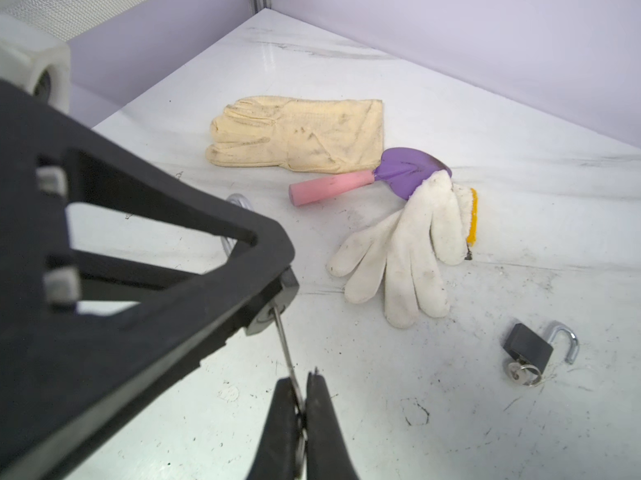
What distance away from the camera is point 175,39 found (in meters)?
0.474

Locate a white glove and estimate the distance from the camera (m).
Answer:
(411,251), 0.305 m

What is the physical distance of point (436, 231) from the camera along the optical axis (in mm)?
319

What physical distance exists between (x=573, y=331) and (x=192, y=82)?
0.590 m

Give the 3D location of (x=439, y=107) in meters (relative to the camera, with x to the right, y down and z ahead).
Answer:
(0.179, -0.190, 0.432)

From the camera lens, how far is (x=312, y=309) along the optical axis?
0.287 m

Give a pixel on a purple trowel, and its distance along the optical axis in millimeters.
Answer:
(407, 174), 338 millimeters

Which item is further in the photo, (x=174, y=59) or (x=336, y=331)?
(x=174, y=59)

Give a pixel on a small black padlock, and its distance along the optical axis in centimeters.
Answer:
[531,350], 26.9 centimeters

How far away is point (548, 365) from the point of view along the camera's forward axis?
0.275 metres

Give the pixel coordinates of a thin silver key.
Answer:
(284, 343)

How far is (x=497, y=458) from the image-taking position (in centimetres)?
24.1

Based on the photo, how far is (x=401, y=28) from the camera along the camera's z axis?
1.597 ft

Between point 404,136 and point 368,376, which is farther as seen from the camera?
point 404,136

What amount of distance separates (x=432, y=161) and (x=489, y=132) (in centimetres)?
12.1

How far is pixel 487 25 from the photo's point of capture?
1.374ft

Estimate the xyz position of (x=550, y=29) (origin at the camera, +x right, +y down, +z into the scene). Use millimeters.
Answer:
(302, -261, 386)

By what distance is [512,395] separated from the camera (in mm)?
262

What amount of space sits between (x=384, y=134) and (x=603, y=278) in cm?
28.5

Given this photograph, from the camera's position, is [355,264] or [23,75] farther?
[355,264]

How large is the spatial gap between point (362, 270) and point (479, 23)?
15.76 inches
